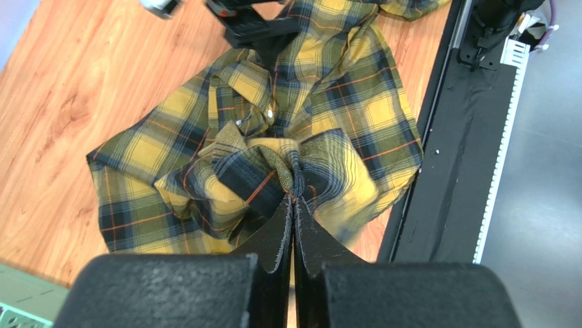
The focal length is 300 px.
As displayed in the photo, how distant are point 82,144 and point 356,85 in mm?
471

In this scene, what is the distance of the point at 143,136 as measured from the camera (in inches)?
18.45

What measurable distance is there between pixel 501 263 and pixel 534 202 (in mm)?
115

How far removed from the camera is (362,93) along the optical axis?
502 mm

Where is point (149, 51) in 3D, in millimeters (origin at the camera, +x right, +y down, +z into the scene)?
(-255, -202, 514)

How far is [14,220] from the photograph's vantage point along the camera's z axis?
466 mm

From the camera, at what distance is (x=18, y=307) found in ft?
1.201

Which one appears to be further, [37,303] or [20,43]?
[20,43]

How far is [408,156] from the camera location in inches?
19.12

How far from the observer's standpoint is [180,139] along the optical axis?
47.5cm

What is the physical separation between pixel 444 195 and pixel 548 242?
0.175 m

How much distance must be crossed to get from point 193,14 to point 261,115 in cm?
24.4

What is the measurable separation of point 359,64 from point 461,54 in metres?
0.178

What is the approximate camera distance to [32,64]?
50.9 cm

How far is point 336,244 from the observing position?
8.4 centimetres

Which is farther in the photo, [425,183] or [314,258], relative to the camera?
[425,183]

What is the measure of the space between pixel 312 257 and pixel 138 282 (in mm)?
50

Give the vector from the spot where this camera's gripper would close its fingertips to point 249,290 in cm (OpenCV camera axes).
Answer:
(-0.4, -0.5, -11.7)

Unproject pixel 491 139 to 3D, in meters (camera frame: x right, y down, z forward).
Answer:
(0.326, -0.045, 0.485)

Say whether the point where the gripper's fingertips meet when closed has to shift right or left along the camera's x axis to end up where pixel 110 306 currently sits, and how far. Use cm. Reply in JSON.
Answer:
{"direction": "left", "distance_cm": 1.8}

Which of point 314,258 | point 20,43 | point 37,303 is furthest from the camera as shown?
point 20,43

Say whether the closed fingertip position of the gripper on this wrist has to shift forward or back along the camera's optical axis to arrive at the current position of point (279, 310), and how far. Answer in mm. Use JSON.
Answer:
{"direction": "back", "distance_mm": 96}

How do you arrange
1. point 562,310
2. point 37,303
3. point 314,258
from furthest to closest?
1. point 562,310
2. point 37,303
3. point 314,258

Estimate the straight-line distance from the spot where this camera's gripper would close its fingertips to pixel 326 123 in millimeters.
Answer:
361

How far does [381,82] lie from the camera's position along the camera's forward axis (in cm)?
50.2

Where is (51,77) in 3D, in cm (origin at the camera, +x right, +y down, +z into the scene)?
(-42.2, -15.5, 50.5)

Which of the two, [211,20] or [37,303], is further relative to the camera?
[211,20]
